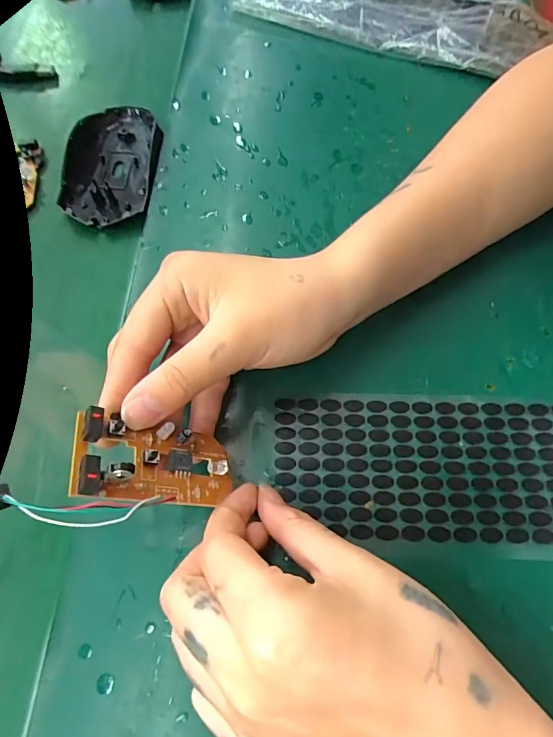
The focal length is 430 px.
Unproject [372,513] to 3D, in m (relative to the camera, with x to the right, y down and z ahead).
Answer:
(0.047, 0.071, 0.212)

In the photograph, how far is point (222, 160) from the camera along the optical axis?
309mm

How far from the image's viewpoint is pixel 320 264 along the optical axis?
0.20 meters

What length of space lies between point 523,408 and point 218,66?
34.9cm

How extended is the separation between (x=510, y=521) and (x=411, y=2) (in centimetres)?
40.2

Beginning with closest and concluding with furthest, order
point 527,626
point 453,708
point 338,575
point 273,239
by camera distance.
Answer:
point 453,708, point 338,575, point 527,626, point 273,239

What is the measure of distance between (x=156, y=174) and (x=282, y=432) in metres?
0.21

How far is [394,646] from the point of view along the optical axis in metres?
0.14

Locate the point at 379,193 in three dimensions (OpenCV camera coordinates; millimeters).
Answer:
(70, -120, 296)

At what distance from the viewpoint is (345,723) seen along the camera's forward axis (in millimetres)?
131

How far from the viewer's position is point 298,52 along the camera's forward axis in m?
0.37

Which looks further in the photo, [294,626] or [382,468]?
[382,468]

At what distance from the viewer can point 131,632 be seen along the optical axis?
19.4 centimetres

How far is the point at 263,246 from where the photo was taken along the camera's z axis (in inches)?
11.05

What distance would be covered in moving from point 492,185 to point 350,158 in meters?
0.11

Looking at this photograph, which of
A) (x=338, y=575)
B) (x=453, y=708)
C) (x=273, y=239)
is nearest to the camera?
(x=453, y=708)

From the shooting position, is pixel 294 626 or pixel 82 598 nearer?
pixel 294 626

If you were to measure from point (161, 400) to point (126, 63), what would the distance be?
1.145ft

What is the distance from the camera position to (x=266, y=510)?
197 millimetres

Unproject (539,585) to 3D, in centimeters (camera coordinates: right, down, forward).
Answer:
(12.2, 10.0, 19.9)

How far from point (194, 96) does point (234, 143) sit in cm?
6.7

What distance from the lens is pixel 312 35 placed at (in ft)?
1.22

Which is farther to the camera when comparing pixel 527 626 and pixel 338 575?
pixel 527 626
